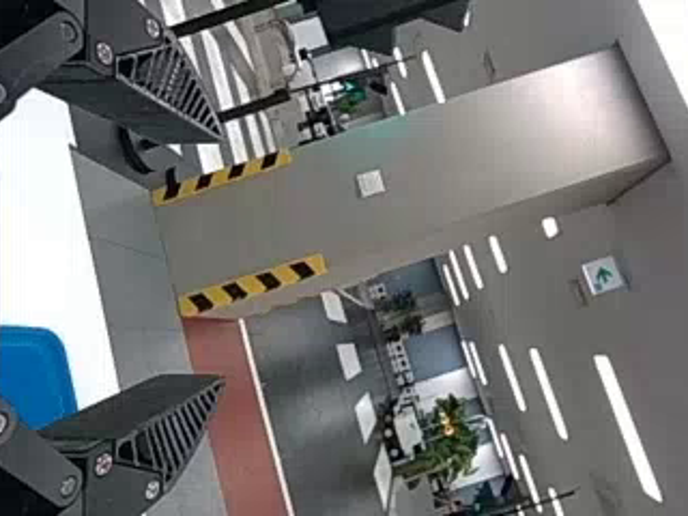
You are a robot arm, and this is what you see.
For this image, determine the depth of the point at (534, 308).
Approximately 564.3 cm.
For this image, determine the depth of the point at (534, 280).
Approximately 527.0 cm.
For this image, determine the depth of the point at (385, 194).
Approximately 247.0 cm.
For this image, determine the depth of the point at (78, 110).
Approximately 226.1 cm.
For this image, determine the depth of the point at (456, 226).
Approximately 247.1 cm.
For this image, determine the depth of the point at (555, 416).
Approximately 611.3 cm.
